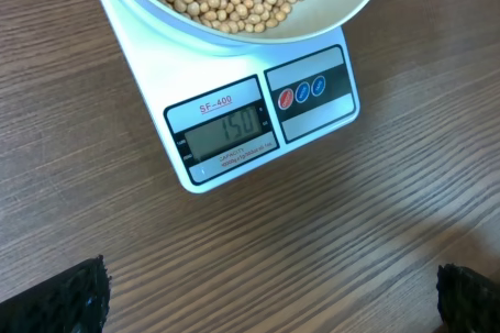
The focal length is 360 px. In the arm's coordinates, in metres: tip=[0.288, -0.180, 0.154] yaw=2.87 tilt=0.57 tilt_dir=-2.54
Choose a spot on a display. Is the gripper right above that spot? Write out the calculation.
Display: pixel (217, 136)
Spot straight below the gripper: (188, 195)
Offset right in the image ≈ 0.016 m
Offset up in the image ≈ 0.041 m
Image right, in the arm's axes = (cos(yaw), sin(yaw)) = (cos(2.87), sin(2.87)) = (-0.963, 0.268)
Image up, in the arm's axes = (-sin(yaw), cos(yaw)) = (-0.268, -0.963)
Move = offset right * image right + offset up * image up = 0.016 * (-0.963, 0.268) + 0.041 * (-0.268, -0.963) = (-0.026, -0.035) m
Goal = tip + move = (0.288, -0.180) + (-0.026, -0.035) = (0.262, -0.215) m
Length of the move = sqrt((-0.026)^2 + (-0.035)^2) = 0.044 m
Lined up (within 0.02 m)? 0.044 >= 0.02, so no
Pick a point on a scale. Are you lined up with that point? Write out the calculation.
Scale: pixel (245, 100)
Spot straight below the gripper: (188, 195)
Offset right in the image ≈ 0.035 m
Offset up in the image ≈ 0.066 m
Image right, in the arm's axes = (cos(yaw), sin(yaw)) = (cos(2.87), sin(2.87)) = (-0.963, 0.268)
Image up, in the arm's axes = (-sin(yaw), cos(yaw)) = (-0.268, -0.963)
Move = offset right * image right + offset up * image up = 0.035 * (-0.963, 0.268) + 0.066 * (-0.268, -0.963) = (-0.051, -0.054) m
Goal = tip + move = (0.288, -0.180) + (-0.051, -0.054) = (0.237, -0.234) m
Length of the move = sqrt((-0.051)^2 + (-0.054)^2) = 0.074 m
Lined up (within 0.02 m)? 0.074 >= 0.02, so no
